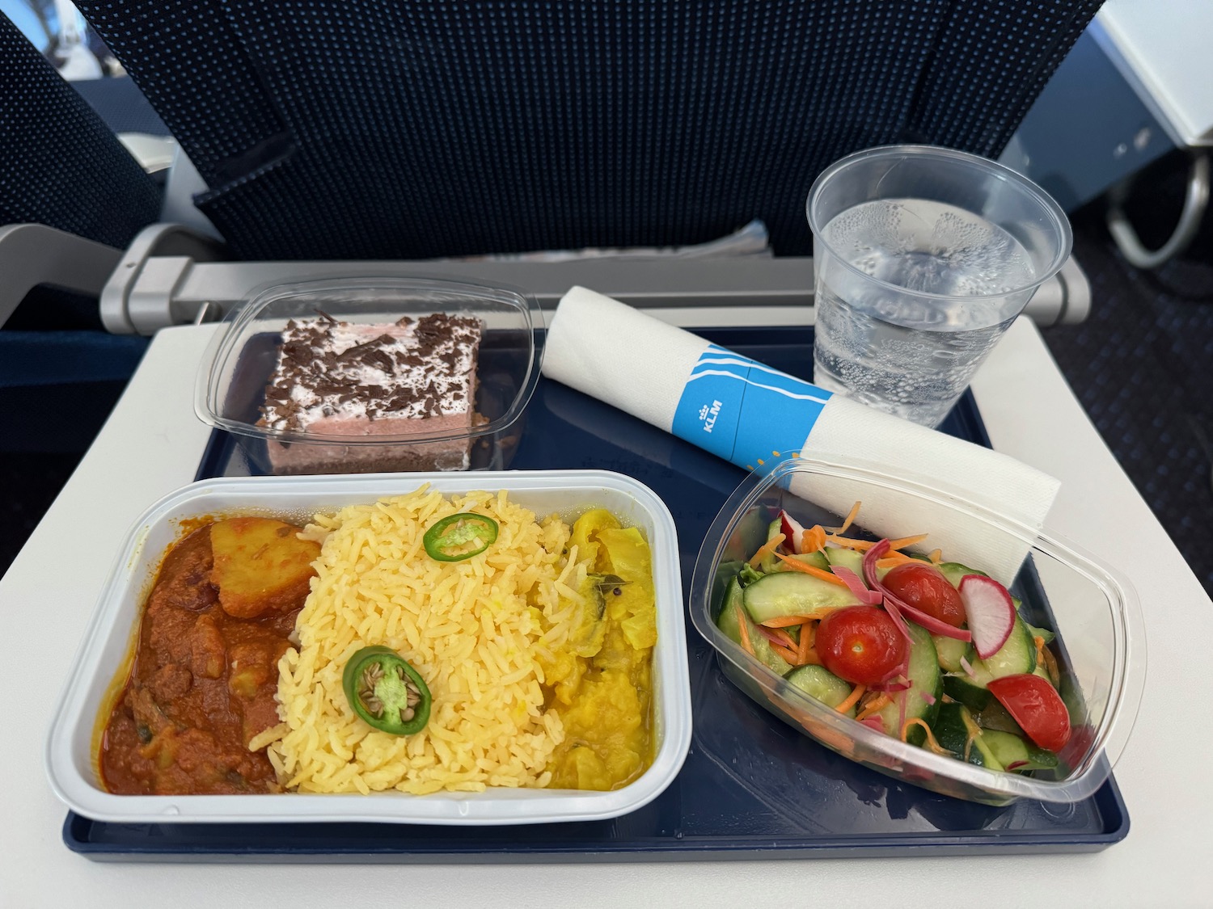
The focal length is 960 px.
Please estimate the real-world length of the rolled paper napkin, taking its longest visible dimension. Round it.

Approximately 17 centimeters.

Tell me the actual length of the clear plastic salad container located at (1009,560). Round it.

Approximately 14 centimeters.

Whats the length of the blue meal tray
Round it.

Approximately 28 centimeters.

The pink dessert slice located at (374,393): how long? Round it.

Approximately 7 centimeters.

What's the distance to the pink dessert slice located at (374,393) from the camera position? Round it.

Approximately 32 centimeters.

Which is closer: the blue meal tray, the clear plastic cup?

The blue meal tray.

